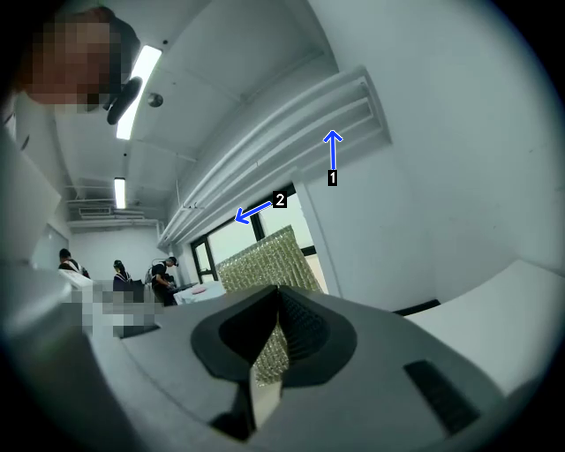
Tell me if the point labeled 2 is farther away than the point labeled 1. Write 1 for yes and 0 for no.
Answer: 1
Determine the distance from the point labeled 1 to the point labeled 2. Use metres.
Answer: 1.92 metres
